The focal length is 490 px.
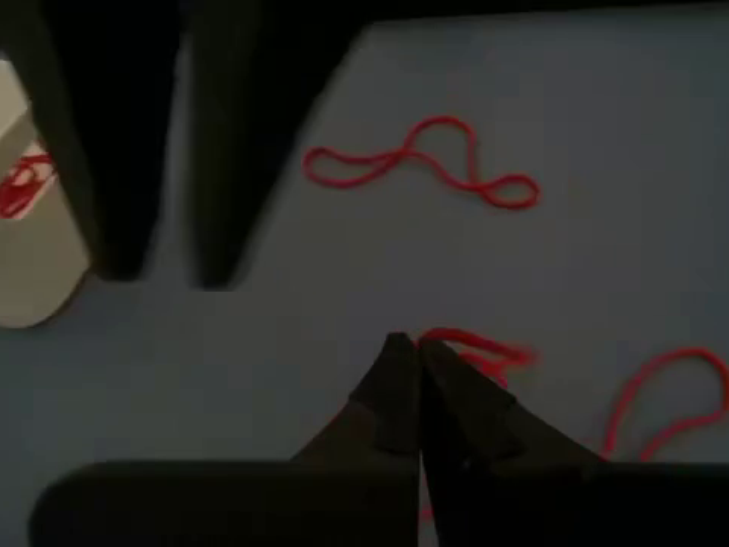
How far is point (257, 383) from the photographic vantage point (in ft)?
0.710

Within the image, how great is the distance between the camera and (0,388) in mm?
237

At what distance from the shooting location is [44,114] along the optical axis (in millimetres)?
98

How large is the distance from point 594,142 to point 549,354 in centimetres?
12.1

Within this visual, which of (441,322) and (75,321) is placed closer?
(441,322)

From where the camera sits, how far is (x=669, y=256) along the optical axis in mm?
213

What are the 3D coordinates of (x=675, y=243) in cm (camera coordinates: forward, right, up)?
(21.6, 13.9, 1.3)

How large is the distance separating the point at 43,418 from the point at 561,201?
0.263 meters

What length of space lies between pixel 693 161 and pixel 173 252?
26.7 centimetres

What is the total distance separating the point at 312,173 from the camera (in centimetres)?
27.0

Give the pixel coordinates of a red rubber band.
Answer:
(483, 353)

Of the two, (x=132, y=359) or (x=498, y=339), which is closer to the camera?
(x=498, y=339)

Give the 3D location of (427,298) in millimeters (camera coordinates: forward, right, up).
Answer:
(223, 29, -11)

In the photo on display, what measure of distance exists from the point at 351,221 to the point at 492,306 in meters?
0.084

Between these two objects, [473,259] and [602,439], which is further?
[473,259]

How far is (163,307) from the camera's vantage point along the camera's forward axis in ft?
0.804

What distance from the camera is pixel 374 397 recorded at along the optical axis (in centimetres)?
7.6

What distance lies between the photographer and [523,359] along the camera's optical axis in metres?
0.201
